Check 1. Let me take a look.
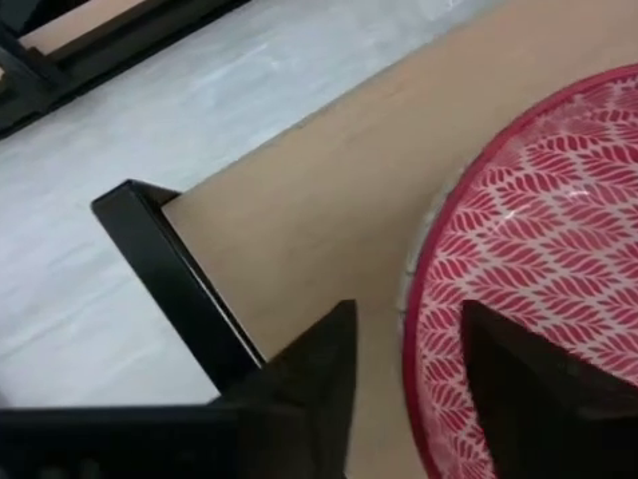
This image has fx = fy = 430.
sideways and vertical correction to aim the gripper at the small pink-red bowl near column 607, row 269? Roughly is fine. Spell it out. Six centimetres right, one centimetre up
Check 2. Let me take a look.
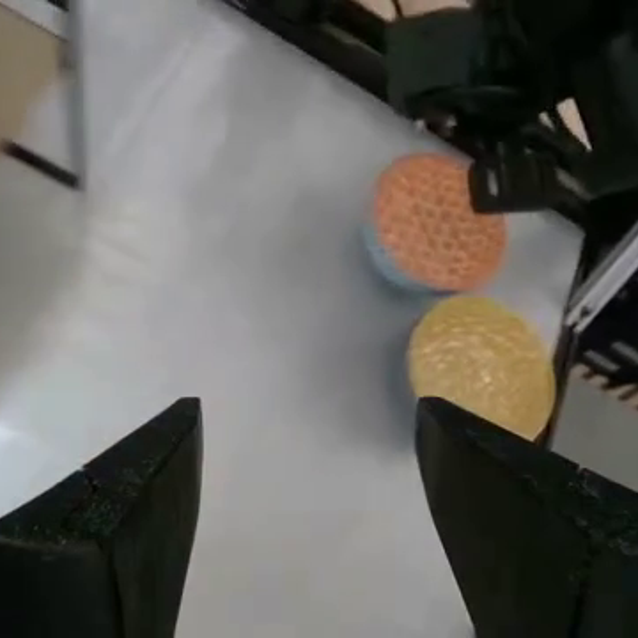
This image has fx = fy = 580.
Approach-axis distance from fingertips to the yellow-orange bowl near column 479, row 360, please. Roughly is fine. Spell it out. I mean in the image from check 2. Thirty-one centimetres
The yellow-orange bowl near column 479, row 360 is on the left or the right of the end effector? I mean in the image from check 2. Right
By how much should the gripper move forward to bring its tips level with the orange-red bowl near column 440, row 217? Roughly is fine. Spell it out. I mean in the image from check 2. Thirty-six centimetres
